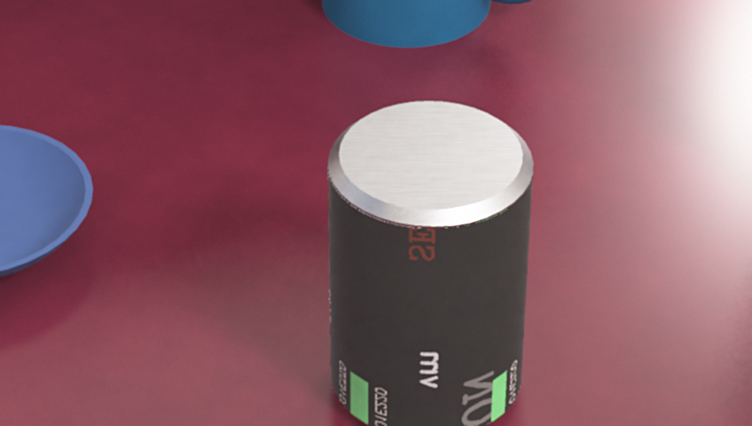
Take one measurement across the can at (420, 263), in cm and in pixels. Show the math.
Physical size ≈ 7.2 cm
Edges: (329, 263), (527, 263)
Apparent size = 527 - 329 = 198 px
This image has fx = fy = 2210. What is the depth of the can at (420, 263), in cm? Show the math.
Distance from the camera = focal length * physical size / apparent size = 2210 * 7.2 / 198 = 80.4 cm
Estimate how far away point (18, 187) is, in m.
0.952
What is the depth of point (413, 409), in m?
0.821
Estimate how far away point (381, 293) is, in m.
0.792
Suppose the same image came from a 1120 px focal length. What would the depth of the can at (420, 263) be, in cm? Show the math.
Distance from the camera = focal length * physical size / apparent size = 1120 * 7.2 / 198 = 40.7 cm
